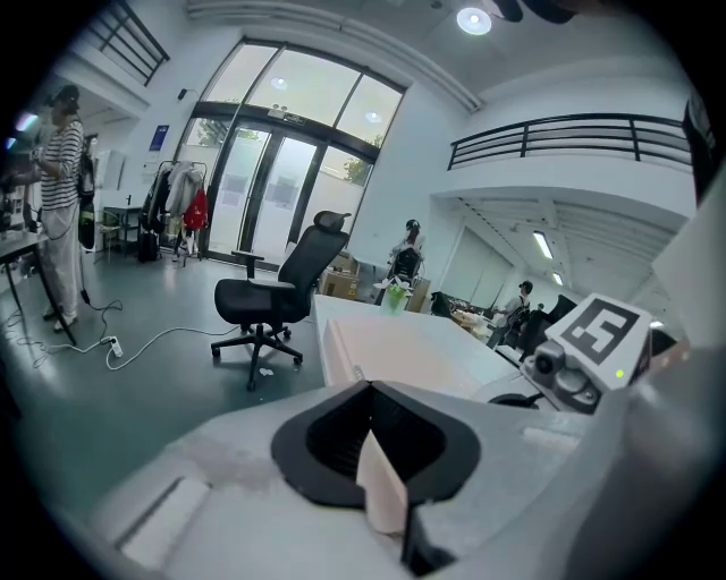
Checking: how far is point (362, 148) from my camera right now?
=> About 235.1 centimetres from the camera.
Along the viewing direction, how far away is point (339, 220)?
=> Roughly 108.9 centimetres from the viewpoint.
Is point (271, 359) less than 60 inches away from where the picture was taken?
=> yep
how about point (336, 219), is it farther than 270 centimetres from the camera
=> nope
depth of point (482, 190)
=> About 198.5 centimetres.
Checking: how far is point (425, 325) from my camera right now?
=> Point (425, 325) sits about 65.1 centimetres away.
